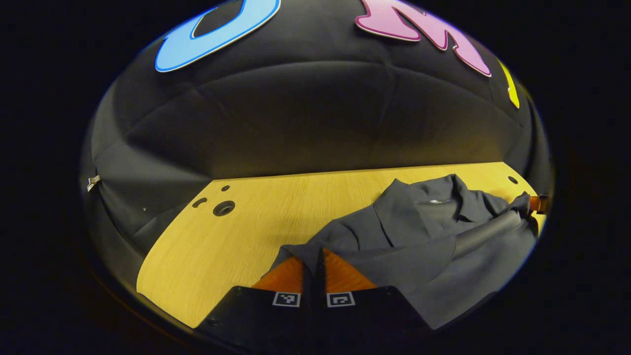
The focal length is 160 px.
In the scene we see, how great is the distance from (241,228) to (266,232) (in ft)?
0.165

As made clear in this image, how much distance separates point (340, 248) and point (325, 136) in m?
0.209

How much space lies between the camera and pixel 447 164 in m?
0.306

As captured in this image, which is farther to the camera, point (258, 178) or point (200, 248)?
point (258, 178)

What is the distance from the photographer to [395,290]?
62 mm

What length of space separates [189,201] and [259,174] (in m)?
0.232

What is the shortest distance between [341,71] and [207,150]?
0.320 meters

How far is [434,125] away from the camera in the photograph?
0.228 meters

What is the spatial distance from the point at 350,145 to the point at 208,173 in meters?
0.362

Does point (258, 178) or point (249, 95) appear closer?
point (249, 95)

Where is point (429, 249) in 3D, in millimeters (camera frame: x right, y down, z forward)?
(148, 100, 146)

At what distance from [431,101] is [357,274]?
31.4 centimetres

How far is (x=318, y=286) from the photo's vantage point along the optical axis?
81mm

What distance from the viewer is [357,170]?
1.118 ft

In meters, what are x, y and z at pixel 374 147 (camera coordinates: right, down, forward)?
(0.118, -0.075, 0.287)

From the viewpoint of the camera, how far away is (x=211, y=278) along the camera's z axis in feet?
0.467

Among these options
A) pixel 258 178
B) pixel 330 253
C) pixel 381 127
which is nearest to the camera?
pixel 330 253

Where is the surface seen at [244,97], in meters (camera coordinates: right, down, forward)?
(-0.115, -0.157, 0.207)

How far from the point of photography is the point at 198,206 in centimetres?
29.9

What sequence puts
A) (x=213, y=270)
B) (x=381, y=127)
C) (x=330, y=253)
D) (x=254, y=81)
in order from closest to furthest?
(x=330, y=253) < (x=213, y=270) < (x=254, y=81) < (x=381, y=127)

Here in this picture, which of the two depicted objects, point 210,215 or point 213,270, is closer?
point 213,270

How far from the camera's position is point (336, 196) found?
0.915 ft

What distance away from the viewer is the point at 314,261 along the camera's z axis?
4.67 inches
